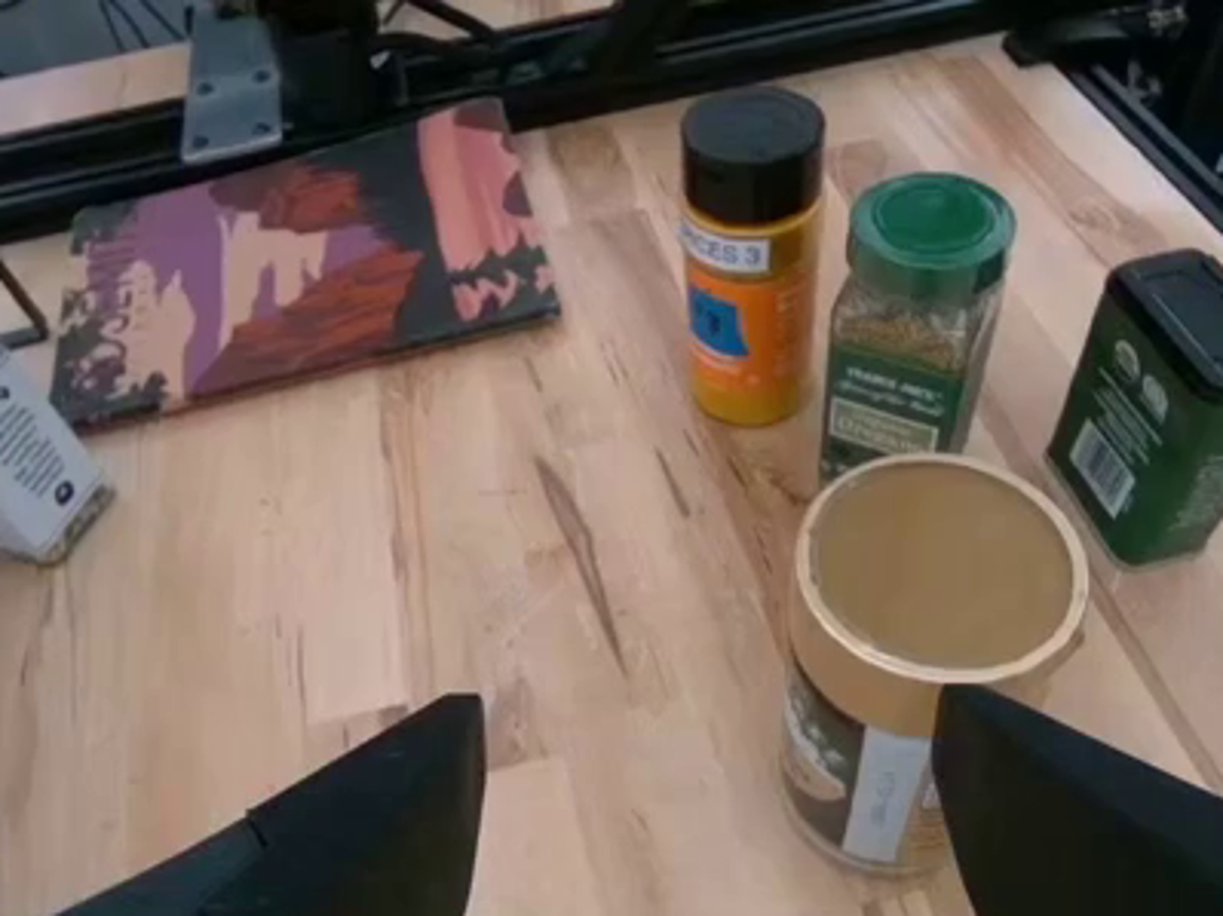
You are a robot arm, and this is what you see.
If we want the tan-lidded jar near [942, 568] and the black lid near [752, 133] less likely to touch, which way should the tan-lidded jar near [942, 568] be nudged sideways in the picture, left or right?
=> right
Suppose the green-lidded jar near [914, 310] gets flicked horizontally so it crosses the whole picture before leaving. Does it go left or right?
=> left
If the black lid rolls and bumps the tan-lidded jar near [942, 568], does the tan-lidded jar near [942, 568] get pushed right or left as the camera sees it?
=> right
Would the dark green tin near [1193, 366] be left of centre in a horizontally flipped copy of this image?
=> yes
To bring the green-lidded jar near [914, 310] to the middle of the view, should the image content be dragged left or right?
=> left
